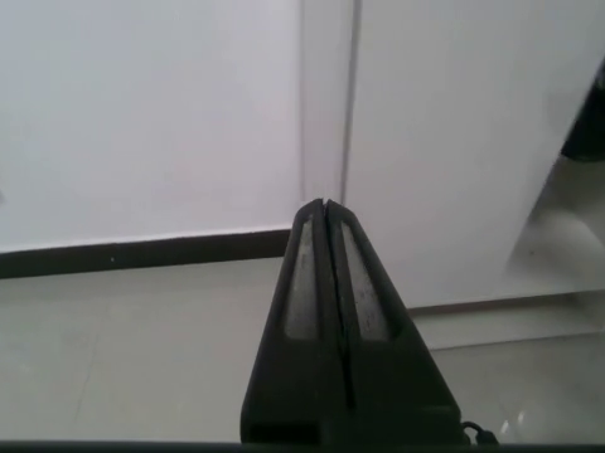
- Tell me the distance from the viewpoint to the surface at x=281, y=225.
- 66.0 cm
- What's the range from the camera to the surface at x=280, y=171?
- 60.1 cm
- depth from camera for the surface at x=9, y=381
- 53.5 cm
